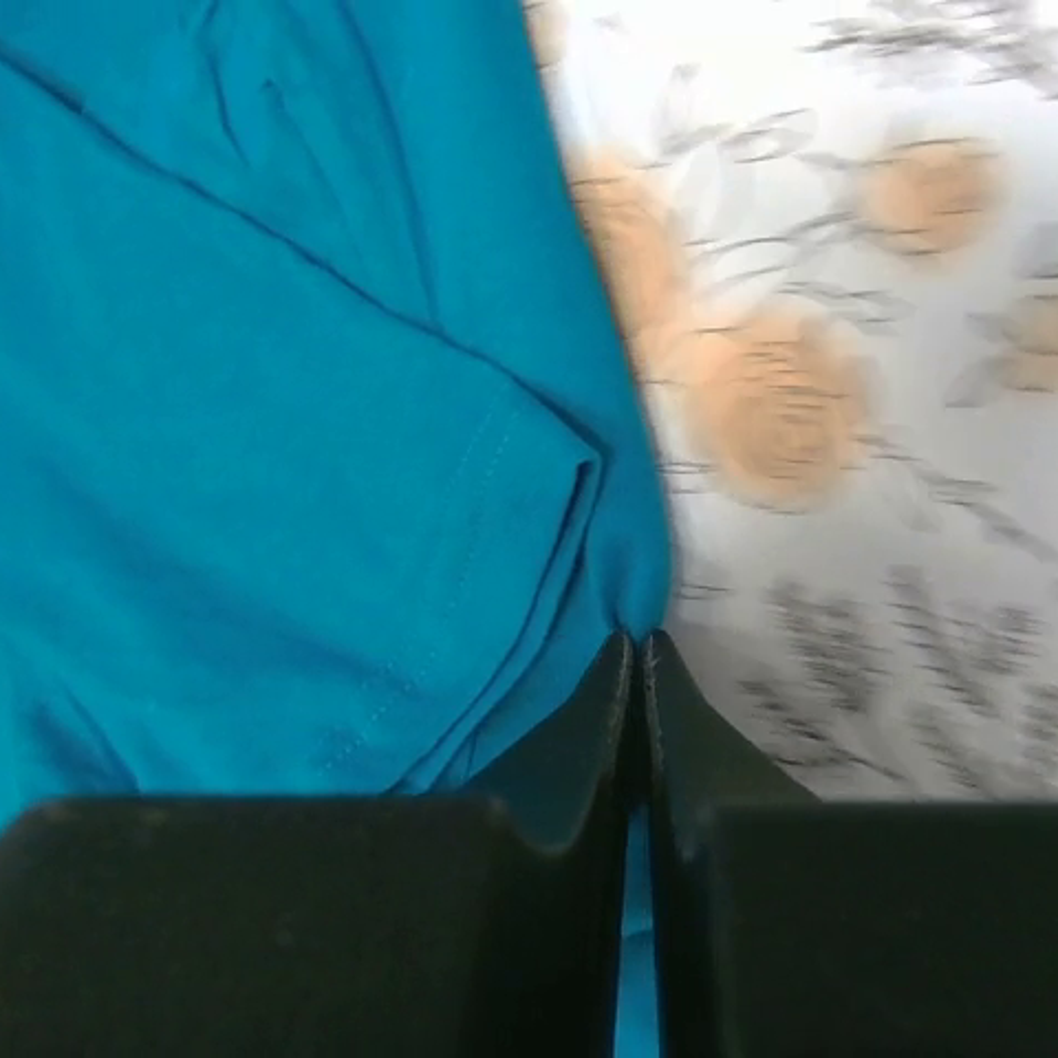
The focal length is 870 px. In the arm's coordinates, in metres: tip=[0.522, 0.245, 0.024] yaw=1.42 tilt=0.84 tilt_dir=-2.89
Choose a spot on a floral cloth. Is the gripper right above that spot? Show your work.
Floral cloth: at (981, 276)
Where the gripper would land: (639, 649)
Error right in the image ≈ 0.053 m
Error up in the image ≈ 0.060 m
Image right, in the arm's axes = (cos(yaw), sin(yaw)) = (cos(1.42), sin(1.42)) = (0.150, 0.989)
Image up, in the arm's axes = (-sin(yaw), cos(yaw)) = (-0.989, 0.150)
Move = error right × image right + error up × image up = 0.053 × (0.150, 0.989) + 0.060 × (-0.989, 0.150) = (-0.051, 0.061) m
Goal = tip + move = (0.522, 0.245) + (-0.051, 0.061) = (0.471, 0.306) m
Distance to move = √((-0.051)² + 0.061²) = 0.080 m
Lined up (within 0.02 m)? 0.080 ≥ 0.02, so no
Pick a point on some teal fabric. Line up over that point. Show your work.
Teal fabric: at (305, 512)
Where the gripper would land: (639, 649)
Error right in the image ≈ -0.071 m
Error up in the image ≈ 0.022 m
Image right, in the arm's axes = (cos(yaw), sin(yaw)) = (cos(1.42), sin(1.42)) = (0.150, 0.989)
Image up, in the arm's axes = (-sin(yaw), cos(yaw)) = (-0.989, 0.150)
Move = error right × image right + error up × image up = -0.071 × (0.150, 0.989) + 0.022 × (-0.989, 0.150) = (-0.032, -0.067) m
Goal = tip + move = (0.522, 0.245) + (-0.032, -0.067) = (0.490, 0.178) m
Distance to move = √((-0.032)² + (-0.067)²) = 0.074 m
Lined up to begin with (within 0.02 m)? 0.074 ≥ 0.02, so no
